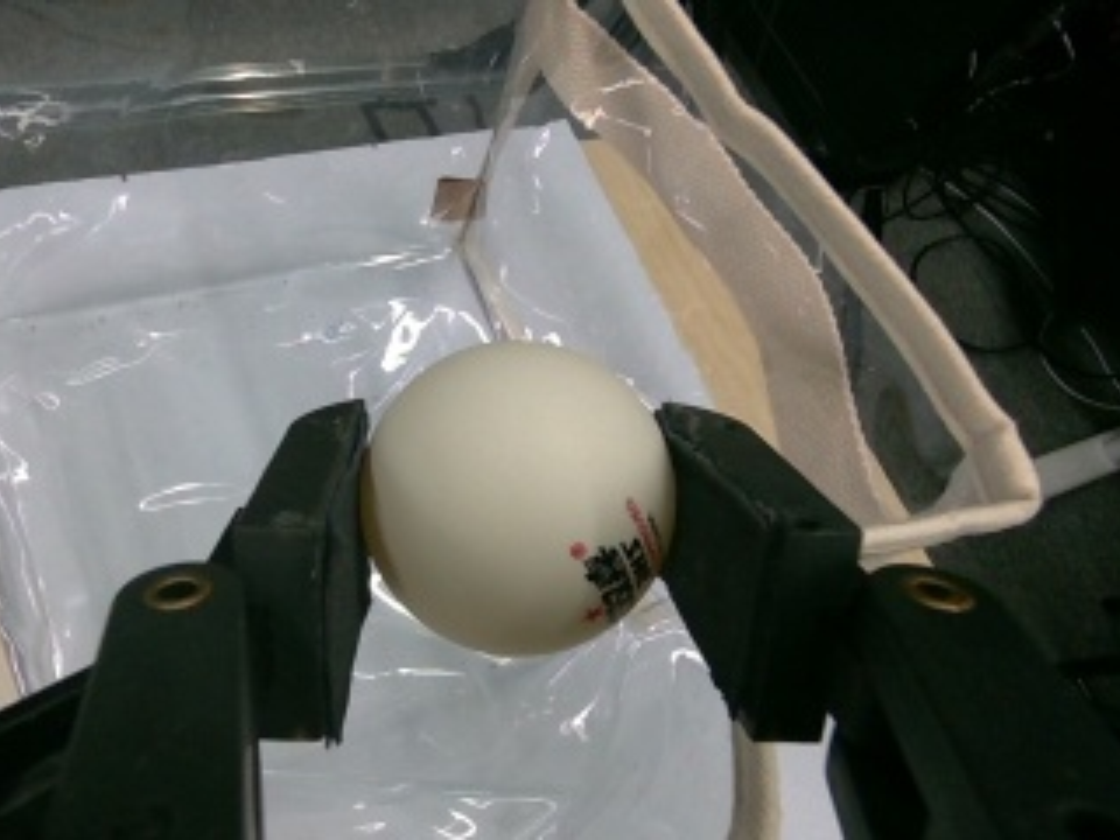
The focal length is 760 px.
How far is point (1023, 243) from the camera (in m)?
1.494
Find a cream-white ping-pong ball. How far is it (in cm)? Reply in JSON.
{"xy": [516, 509], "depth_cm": 7.9}
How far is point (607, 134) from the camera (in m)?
0.222
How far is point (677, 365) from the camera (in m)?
0.391
